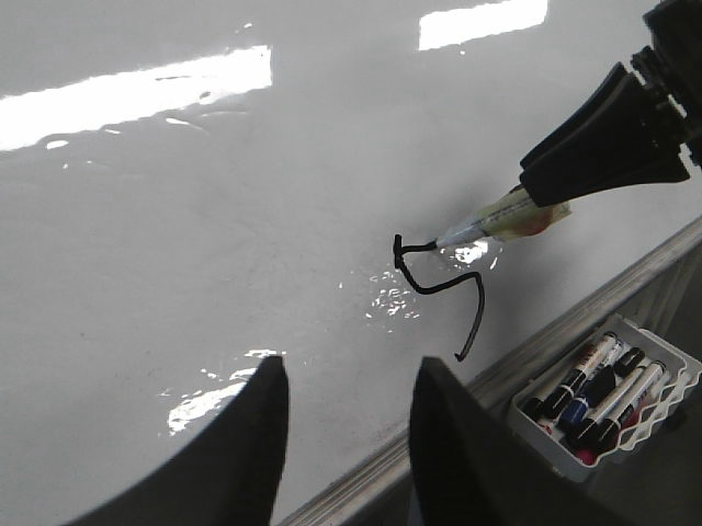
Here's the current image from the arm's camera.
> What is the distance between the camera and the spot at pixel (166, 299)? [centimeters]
25.0 centimeters
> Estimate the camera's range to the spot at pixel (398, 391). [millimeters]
299 millimeters
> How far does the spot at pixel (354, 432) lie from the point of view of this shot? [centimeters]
28.1 centimeters
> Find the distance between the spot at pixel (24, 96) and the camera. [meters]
0.242 meters
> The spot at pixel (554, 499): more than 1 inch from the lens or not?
Yes
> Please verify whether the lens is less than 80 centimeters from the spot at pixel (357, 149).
Yes
